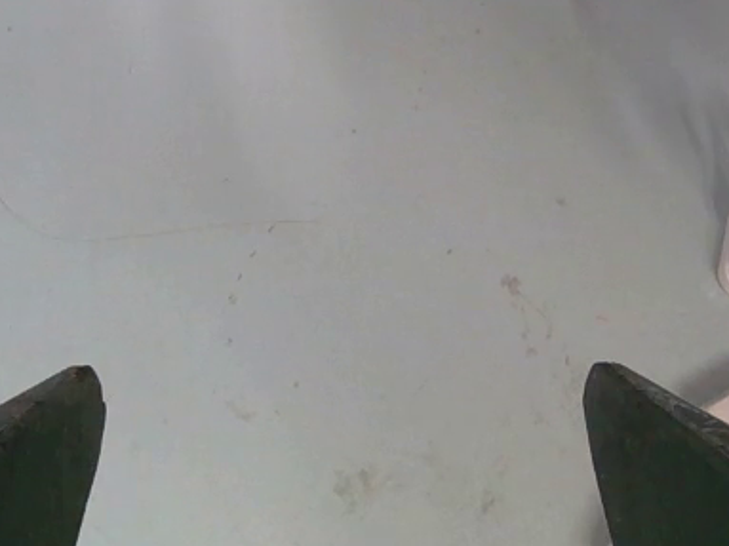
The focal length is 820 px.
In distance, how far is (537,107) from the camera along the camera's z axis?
527 mm

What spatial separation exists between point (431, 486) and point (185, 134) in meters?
0.230

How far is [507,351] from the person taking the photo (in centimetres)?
44.1

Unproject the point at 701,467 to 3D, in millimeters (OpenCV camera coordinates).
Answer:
(41, 24, 99)

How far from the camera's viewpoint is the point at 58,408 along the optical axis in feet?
0.407

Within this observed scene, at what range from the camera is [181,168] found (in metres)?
0.441

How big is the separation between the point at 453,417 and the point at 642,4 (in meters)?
0.362

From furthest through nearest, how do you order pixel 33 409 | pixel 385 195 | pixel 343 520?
pixel 385 195 → pixel 343 520 → pixel 33 409

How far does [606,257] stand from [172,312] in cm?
25.4

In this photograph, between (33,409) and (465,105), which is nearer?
(33,409)

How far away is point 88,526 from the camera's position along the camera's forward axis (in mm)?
351

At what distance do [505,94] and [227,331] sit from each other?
245 mm

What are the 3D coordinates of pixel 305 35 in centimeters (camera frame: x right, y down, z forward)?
(-3.7, -14.7, 50.6)

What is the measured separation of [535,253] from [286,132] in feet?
0.524

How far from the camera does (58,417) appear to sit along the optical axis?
0.407ft

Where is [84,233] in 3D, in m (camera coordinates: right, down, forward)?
(-0.141, -0.020, 0.411)

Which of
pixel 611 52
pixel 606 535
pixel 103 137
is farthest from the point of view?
pixel 611 52

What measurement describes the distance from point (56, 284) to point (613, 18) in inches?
16.60

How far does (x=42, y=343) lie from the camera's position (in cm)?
38.1

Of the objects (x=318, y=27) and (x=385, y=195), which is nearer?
(x=385, y=195)

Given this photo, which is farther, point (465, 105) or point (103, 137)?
point (465, 105)

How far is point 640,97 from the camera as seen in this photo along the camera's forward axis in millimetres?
555

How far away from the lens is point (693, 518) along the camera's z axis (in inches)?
3.99
